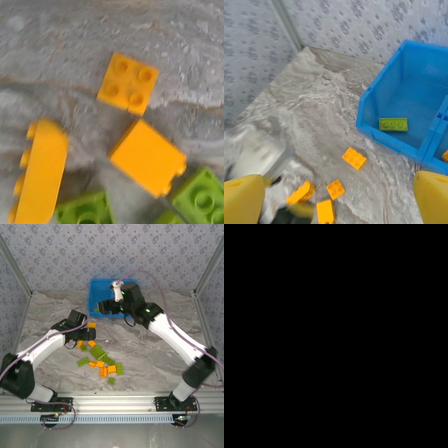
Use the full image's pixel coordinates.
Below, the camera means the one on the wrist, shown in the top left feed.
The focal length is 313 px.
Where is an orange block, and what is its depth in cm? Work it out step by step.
Position in the image: (148, 157)
Opposite edges: (123, 138), (173, 178)
Size in the image = √((173 − 123)² + (178 − 138)²) = 64 px
Physical size ≈ 4.0 cm
Depth = focal length × physical size / size in the image = 313 × 4.0 / 64 = 19.6 cm
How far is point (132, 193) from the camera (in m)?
0.20
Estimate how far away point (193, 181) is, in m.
0.20
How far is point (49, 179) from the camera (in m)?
0.17
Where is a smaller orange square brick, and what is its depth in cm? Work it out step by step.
Position in the image: (128, 83)
Opposite edges: (119, 107), (137, 61)
Size in the image = √((137 − 119)² + (107 − 61)²) = 49 px
Physical size ≈ 3.1 cm
Depth = focal length × physical size / size in the image = 313 × 3.1 / 49 = 19.8 cm
